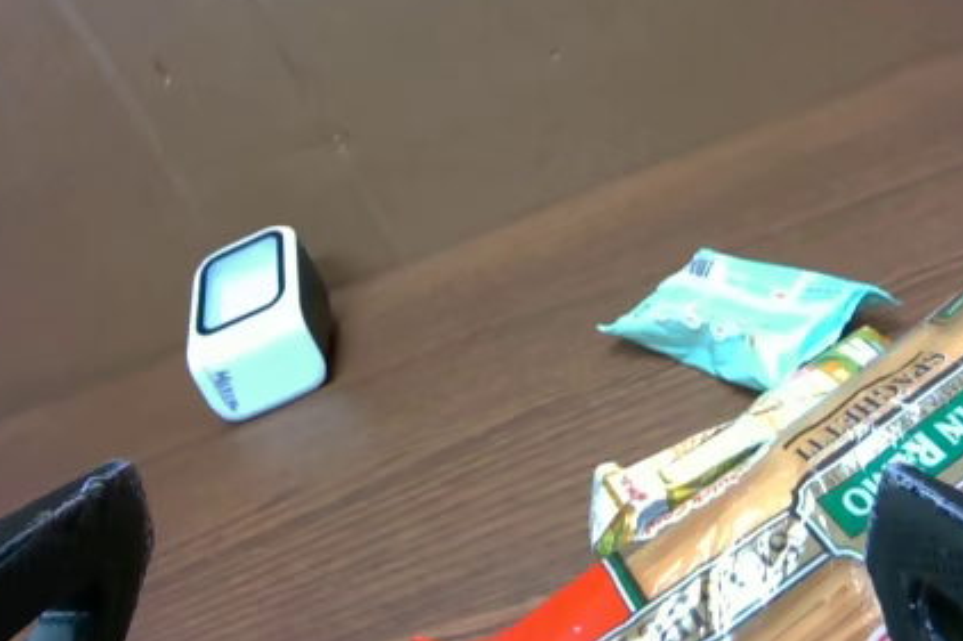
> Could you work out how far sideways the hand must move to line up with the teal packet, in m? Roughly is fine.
About 0.12 meters to the right.
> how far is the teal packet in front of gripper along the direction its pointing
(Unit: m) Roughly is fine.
Roughly 0.25 meters ahead of the tips.
